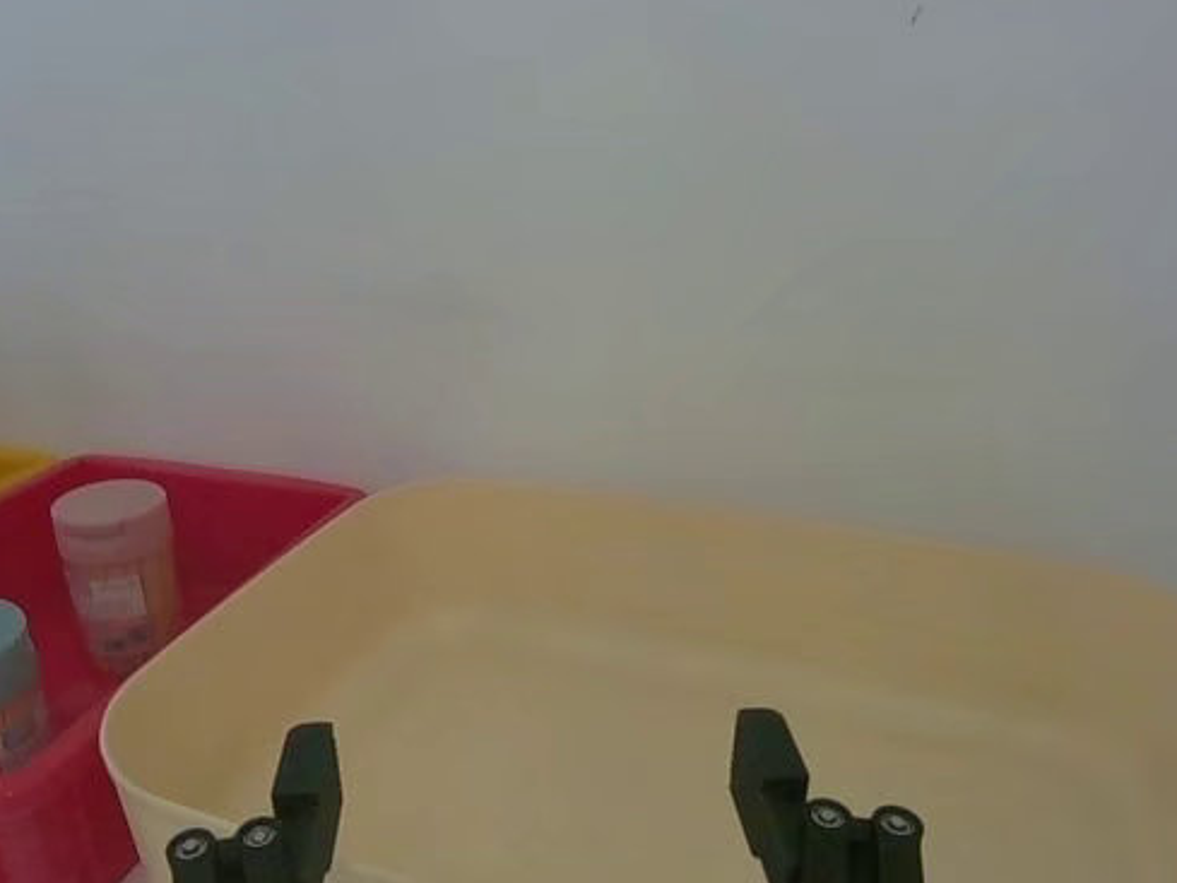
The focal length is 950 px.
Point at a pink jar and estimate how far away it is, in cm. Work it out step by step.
Pixel: (111, 523)
Opposite edges: (71, 584), (173, 566)
Size in pixels = sqrt((173 - 71)^2 + (584 - 566)^2) = 104 px
True size: about 4.3 cm
Depth = focal length * true size / size in pixels = 950 * 4.3 / 104 = 39.3 cm
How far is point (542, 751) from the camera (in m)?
0.39
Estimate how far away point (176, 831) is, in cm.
25.0
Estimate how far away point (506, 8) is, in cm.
38.2
